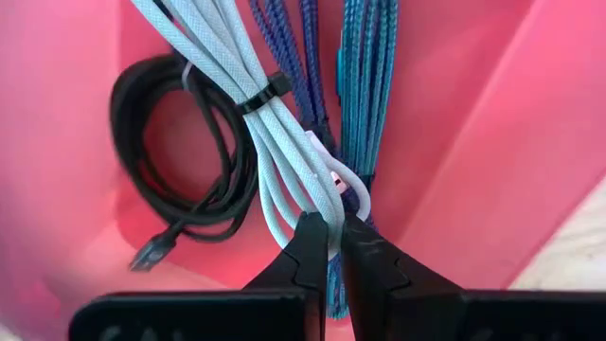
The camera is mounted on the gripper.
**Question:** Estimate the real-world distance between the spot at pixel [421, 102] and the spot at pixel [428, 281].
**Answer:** Estimated: 9.3 centimeters.

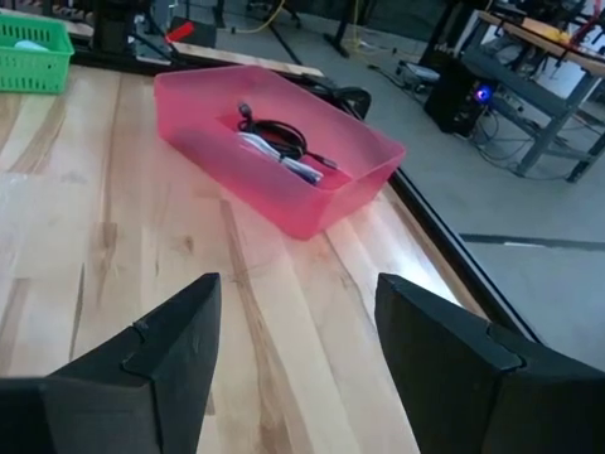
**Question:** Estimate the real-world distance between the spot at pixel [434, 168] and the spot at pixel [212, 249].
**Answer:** Estimated: 263.9 centimeters.

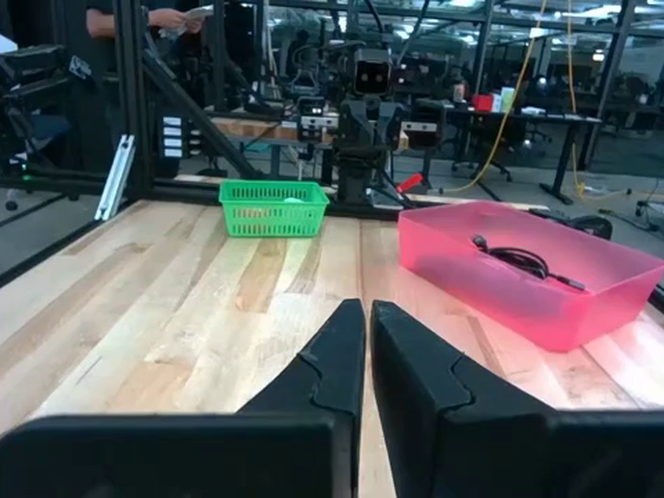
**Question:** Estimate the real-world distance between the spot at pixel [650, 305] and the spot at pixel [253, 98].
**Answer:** Estimated: 189.0 centimeters.

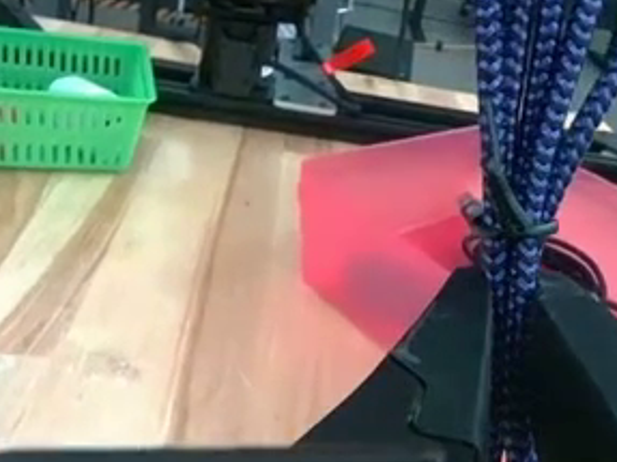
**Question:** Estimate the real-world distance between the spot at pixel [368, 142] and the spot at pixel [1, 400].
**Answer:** Estimated: 35.0 centimeters.

